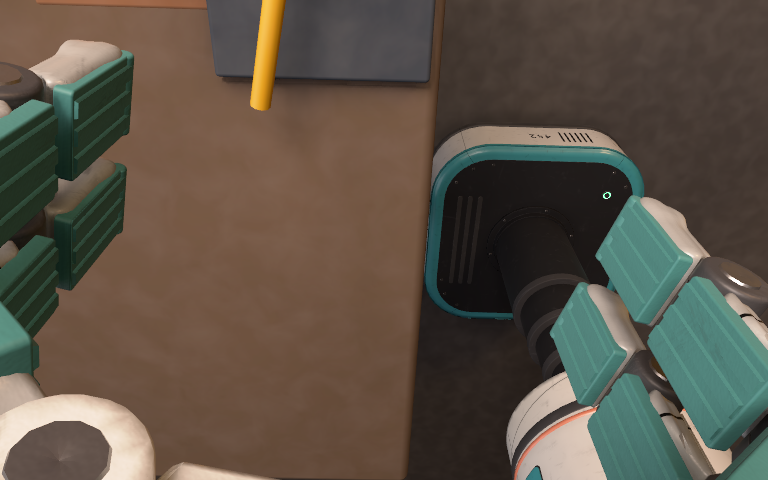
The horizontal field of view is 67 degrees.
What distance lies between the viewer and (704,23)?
1264 millimetres

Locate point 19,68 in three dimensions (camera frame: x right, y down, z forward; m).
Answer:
(-0.065, -0.030, 0.103)

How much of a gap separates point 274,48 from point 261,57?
0.038ft

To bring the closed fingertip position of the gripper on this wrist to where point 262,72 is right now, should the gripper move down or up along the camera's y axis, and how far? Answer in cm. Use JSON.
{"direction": "up", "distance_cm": 11.7}

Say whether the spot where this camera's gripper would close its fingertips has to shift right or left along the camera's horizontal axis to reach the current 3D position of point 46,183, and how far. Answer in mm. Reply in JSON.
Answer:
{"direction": "left", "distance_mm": 56}

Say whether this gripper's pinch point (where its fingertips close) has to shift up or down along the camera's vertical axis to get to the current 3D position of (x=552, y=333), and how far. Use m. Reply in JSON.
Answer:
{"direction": "down", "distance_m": 0.034}

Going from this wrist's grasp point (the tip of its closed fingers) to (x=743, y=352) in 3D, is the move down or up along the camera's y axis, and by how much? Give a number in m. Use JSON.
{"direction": "down", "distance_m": 0.027}

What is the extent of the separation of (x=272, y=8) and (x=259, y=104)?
0.074 m

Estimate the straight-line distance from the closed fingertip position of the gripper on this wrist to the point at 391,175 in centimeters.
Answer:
40.3

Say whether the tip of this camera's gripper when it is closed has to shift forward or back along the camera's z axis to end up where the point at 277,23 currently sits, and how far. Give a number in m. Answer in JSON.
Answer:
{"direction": "forward", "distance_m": 0.262}

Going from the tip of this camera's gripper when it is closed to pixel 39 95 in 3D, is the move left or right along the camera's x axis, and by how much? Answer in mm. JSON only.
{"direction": "left", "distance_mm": 56}

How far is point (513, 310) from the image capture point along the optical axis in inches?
44.40

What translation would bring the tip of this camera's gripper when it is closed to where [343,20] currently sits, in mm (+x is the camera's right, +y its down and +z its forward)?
(-29, -166, 313)

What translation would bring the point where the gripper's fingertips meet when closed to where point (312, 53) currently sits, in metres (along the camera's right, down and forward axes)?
(-0.055, -0.145, 0.327)

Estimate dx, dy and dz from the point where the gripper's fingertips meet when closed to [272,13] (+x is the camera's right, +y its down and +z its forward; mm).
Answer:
(-74, -150, 256)

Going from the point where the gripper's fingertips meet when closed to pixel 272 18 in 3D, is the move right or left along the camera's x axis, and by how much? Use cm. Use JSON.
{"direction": "left", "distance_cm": 7.5}

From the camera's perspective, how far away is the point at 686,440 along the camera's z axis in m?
0.118

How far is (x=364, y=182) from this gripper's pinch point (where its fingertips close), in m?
0.406

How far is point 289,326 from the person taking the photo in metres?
0.648
